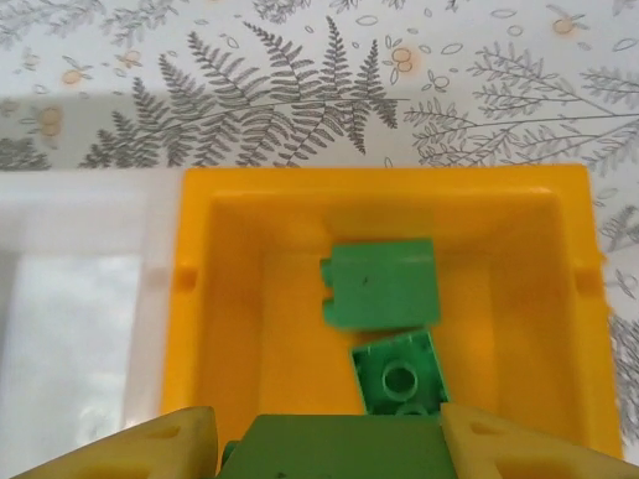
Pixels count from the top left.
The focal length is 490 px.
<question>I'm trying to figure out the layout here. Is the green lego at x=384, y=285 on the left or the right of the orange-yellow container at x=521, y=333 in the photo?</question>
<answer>left</answer>
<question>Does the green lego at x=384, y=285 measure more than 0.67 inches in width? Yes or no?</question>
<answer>Yes</answer>
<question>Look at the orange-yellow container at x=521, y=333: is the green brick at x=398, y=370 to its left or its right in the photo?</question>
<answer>left</answer>
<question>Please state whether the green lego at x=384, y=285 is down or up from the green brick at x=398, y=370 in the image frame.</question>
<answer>up</answer>
